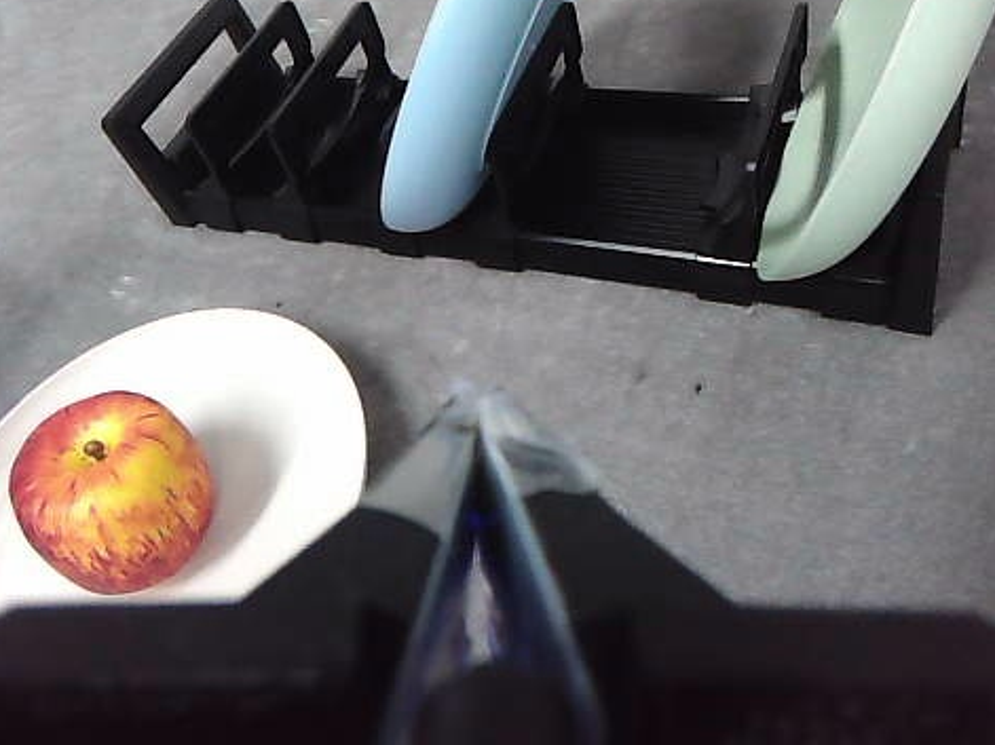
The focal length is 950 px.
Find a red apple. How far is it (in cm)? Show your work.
Position in the image: (113, 488)
Endpoints: (42, 421), (184, 563)
Size in pixels = √((184 - 42)² + (563 - 421)²) = 201 px
Actual size ≈ 7.9 cm
Depth = focal length × actual size / size in pixels = 950 × 7.9 / 201 = 37.3 cm
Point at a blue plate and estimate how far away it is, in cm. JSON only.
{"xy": [495, 5], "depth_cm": 33.0}
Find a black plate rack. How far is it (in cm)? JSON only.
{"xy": [632, 186], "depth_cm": 46.5}
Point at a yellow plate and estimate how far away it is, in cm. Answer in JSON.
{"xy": [271, 410], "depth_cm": 42.6}
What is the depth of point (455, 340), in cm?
43.7
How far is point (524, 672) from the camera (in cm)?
9.3
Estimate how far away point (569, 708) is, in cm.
7.6
